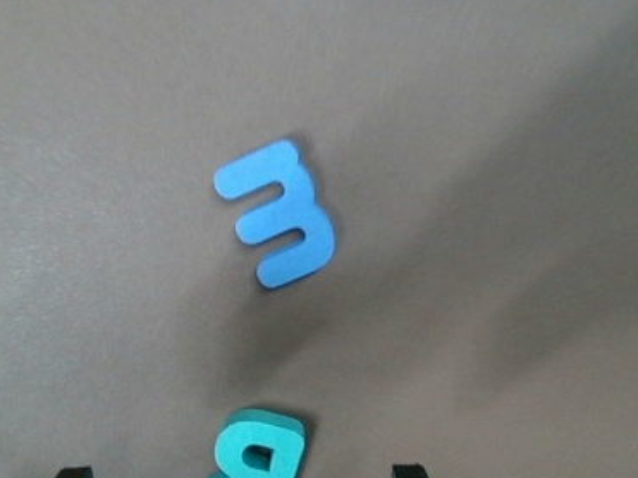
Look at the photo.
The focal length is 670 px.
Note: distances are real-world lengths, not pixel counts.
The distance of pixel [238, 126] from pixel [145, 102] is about 1.1 inches.
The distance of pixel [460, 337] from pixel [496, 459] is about 1.7 inches.
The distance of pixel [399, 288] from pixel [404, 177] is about 1.3 inches.
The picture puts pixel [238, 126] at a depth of 7.3 inches.
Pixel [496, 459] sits 8.2 inches from the camera.
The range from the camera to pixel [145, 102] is 7.3 inches.
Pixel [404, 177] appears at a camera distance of 7.4 inches.
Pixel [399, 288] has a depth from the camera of 7.7 inches.
